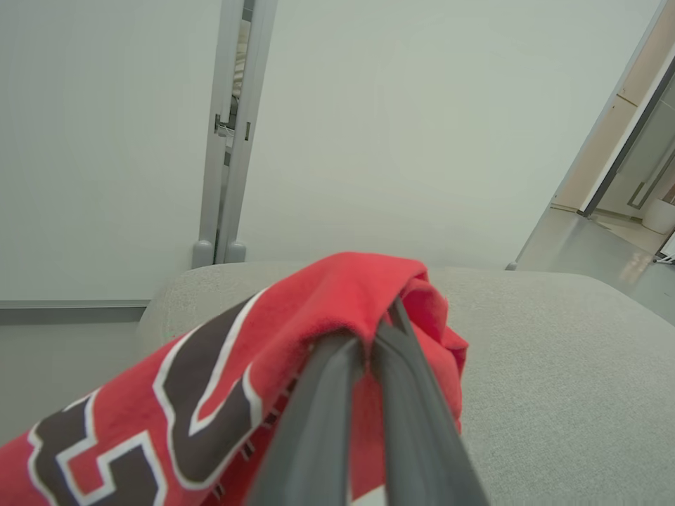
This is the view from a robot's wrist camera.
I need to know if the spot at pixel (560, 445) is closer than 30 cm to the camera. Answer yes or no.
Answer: No.
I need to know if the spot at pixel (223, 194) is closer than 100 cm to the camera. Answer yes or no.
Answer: Yes.
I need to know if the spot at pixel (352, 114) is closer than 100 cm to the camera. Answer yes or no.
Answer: Yes.
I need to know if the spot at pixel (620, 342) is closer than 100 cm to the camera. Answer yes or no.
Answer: Yes.
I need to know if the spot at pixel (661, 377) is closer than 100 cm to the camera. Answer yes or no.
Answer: Yes.
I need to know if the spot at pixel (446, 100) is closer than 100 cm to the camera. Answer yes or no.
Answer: Yes.
